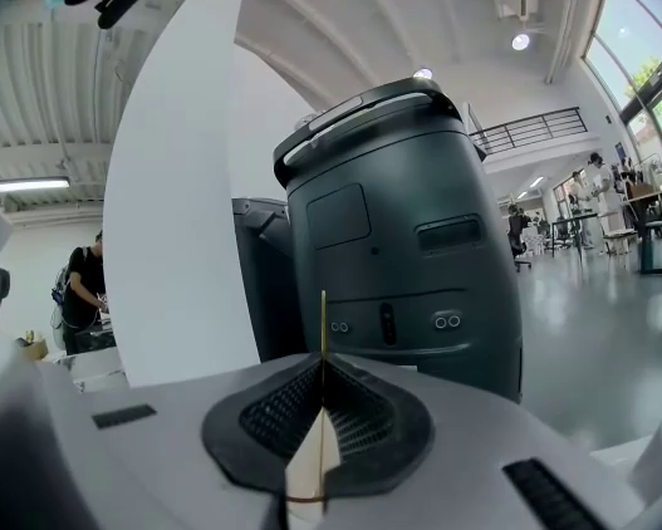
| point 254,167 range from camera | 113.6 centimetres |
| point 371,328 distance to camera | 39.6 centimetres |
| estimated depth of point 423,297 | 34.1 centimetres |
| depth reading for point 201,241 | 30.7 centimetres |
